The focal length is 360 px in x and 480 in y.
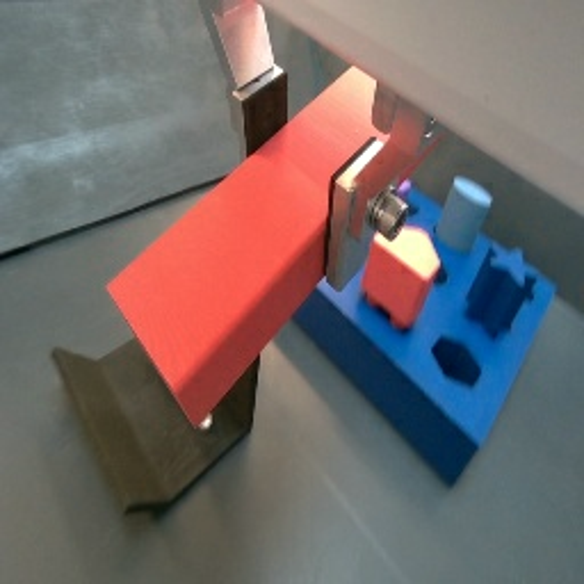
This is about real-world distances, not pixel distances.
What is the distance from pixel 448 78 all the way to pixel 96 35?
0.500m

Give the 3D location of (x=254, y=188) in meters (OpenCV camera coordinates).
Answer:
(-0.012, -0.029, 0.135)

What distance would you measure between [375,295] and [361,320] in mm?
21

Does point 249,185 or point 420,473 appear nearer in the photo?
point 249,185

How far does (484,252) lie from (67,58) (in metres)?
0.521

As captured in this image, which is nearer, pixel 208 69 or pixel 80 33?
pixel 80 33

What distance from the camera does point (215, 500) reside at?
10.21 inches

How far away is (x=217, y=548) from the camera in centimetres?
24.1

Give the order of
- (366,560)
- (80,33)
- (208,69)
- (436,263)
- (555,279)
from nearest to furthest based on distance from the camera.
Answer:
(366,560) < (436,263) < (80,33) < (555,279) < (208,69)

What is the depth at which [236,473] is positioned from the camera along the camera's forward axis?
273 millimetres

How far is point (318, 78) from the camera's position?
0.652m

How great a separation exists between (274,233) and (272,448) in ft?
0.652

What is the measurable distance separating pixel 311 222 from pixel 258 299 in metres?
0.029

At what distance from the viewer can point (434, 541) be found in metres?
0.265

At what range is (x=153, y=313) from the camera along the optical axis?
114 millimetres

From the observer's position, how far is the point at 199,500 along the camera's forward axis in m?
0.257

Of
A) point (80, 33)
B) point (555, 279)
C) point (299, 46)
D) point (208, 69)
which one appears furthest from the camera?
point (299, 46)

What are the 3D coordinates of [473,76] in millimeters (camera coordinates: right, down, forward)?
(34, -29, 64)

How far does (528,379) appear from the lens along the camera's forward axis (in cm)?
37.6

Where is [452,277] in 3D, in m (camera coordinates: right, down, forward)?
(0.179, -0.012, 0.378)

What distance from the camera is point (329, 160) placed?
0.453 feet

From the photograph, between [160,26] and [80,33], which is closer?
[80,33]

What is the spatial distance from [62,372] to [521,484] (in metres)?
0.377
